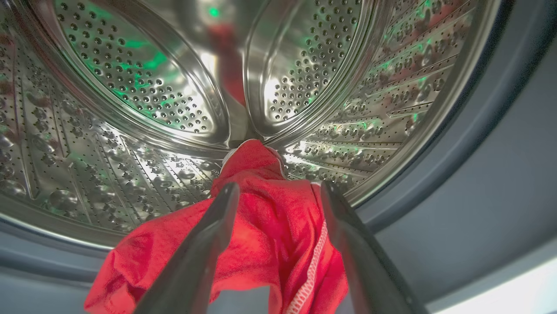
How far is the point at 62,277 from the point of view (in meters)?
0.151
